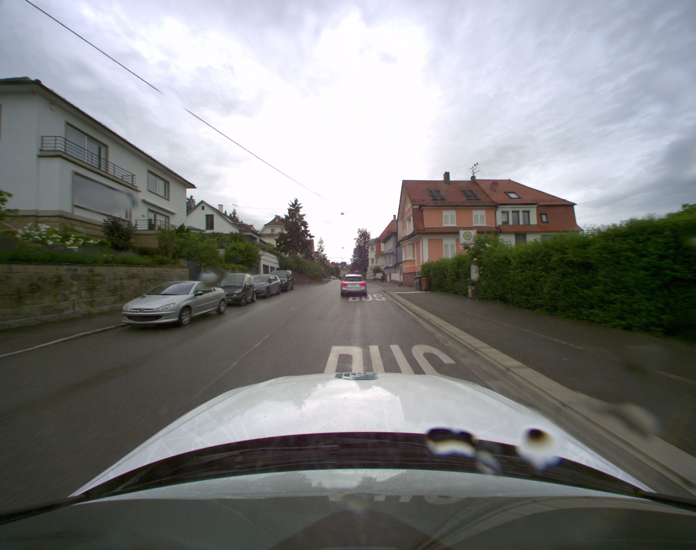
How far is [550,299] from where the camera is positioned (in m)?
7.73

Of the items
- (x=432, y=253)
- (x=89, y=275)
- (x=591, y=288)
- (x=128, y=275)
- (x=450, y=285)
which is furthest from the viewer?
(x=432, y=253)

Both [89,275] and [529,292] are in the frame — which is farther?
[89,275]

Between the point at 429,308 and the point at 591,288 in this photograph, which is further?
the point at 429,308

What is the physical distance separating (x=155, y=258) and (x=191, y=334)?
9348mm

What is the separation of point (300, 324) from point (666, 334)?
8142mm

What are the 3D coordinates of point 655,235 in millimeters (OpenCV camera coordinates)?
(5870, -727, 5050)

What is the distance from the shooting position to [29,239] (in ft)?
30.5

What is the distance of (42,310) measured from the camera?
8.02 meters

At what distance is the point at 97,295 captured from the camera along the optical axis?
32.3 feet

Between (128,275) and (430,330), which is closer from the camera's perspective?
(430,330)

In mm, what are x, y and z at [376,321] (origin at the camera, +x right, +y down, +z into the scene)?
(762, 1522, 8296)

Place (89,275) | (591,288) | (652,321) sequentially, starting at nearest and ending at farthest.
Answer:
(652,321), (591,288), (89,275)

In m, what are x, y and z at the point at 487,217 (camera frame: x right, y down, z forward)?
(14.72, -6.08, 28.42)

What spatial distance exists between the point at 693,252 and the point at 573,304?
2754mm

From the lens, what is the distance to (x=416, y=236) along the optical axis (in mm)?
28284

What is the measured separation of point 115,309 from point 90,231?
764 cm

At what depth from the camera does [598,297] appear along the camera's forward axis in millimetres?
6220

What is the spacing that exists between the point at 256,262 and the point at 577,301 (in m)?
25.1

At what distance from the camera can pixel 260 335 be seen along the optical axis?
21.4ft

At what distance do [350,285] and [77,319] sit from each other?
11912 millimetres

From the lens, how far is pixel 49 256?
8.35 m

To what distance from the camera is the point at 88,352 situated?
17.6 feet
